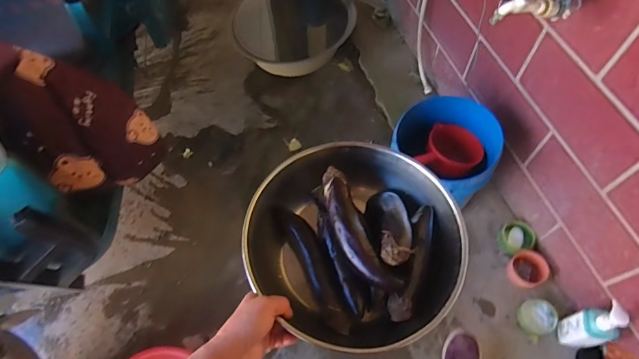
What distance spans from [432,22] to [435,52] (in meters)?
0.12

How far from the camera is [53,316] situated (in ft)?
4.64

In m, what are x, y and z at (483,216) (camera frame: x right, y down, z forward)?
(0.591, 0.133, 1.476)

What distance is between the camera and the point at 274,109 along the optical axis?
1.92 metres

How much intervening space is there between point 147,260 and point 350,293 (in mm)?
1203

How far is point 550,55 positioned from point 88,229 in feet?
4.66

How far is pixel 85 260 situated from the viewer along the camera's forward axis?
1033 mm

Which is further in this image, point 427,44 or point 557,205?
point 427,44

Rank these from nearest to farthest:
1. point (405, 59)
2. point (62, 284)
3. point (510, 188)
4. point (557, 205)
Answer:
point (62, 284)
point (557, 205)
point (510, 188)
point (405, 59)

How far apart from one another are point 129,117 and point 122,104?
0.135 feet

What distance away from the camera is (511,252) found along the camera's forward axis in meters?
1.38

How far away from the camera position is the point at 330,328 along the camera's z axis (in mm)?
545

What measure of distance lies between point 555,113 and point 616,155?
197mm

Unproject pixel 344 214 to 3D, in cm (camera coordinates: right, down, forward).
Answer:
(3.6, 5.2, 58.5)

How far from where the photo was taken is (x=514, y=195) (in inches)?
56.79

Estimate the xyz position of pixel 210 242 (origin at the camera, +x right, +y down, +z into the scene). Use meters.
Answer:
(-0.440, 0.252, 1.563)

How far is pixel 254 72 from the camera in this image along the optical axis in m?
1.98

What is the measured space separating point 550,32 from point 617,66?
20.9 cm

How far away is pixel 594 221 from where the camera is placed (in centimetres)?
112.0

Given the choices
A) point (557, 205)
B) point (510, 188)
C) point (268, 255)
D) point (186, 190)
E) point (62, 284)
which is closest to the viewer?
point (268, 255)

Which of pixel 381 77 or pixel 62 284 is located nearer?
pixel 62 284

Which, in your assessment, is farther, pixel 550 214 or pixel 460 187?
pixel 550 214

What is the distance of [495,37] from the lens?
1.27 metres
